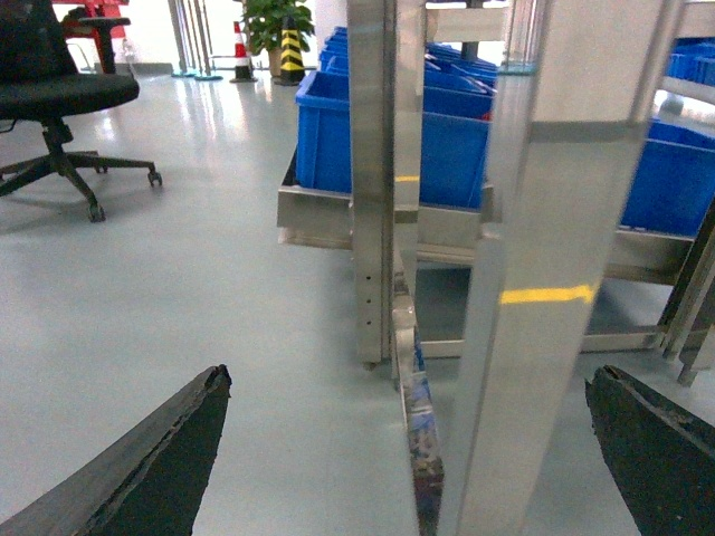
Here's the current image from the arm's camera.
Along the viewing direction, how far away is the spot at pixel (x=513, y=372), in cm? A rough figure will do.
19 cm

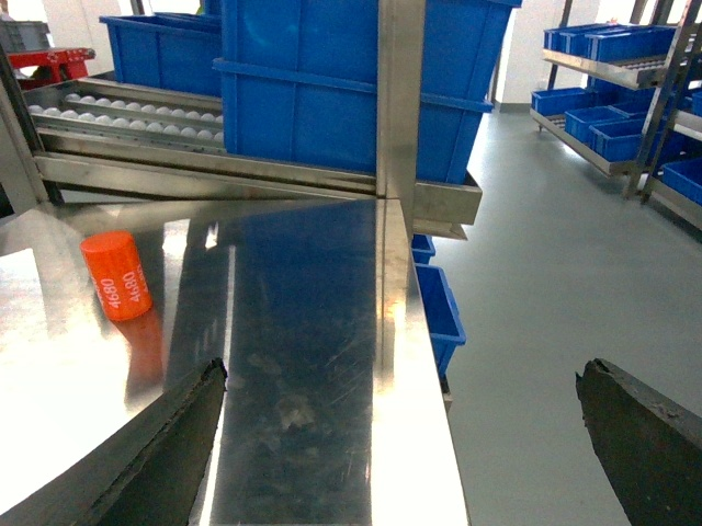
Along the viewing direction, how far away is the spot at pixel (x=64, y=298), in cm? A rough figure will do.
49 cm

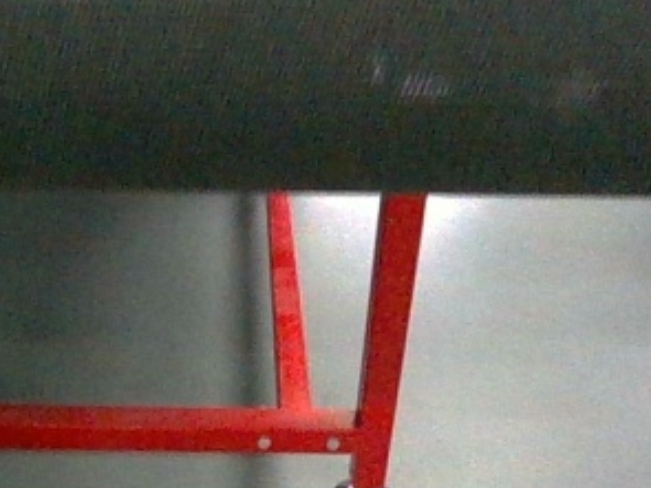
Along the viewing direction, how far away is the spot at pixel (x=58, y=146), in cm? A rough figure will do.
20 cm

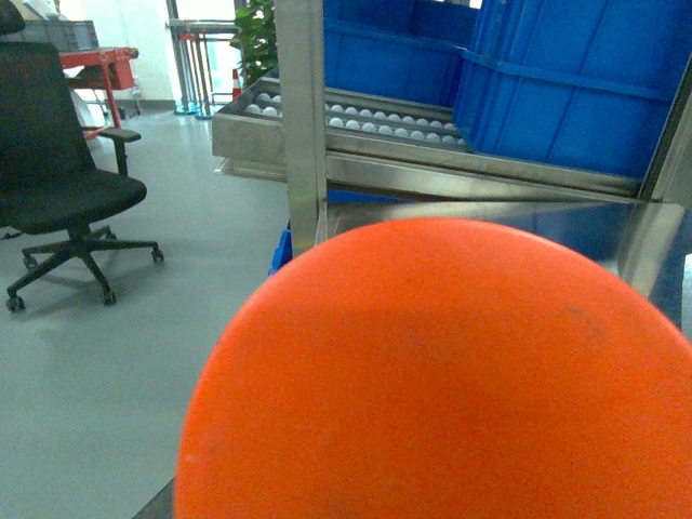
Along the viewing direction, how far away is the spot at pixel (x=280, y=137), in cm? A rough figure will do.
73 cm

